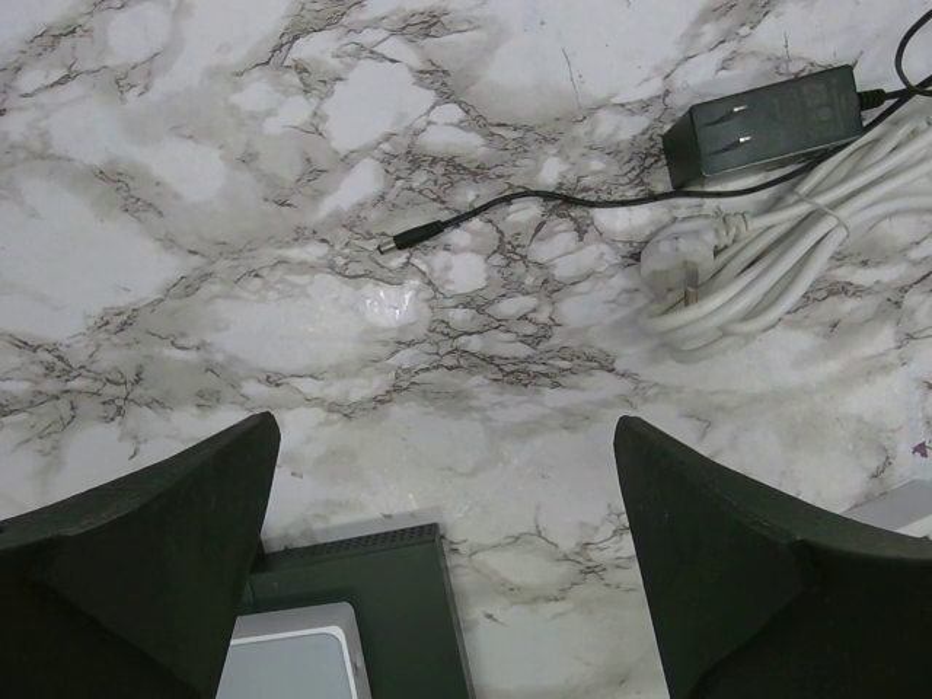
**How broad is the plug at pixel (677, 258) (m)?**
0.034 m

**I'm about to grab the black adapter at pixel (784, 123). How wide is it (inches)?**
1.4 in

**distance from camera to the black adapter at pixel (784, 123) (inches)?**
9.8 in

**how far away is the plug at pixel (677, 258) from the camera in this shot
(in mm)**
272 mm

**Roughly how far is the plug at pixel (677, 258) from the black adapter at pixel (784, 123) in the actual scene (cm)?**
7.2 cm

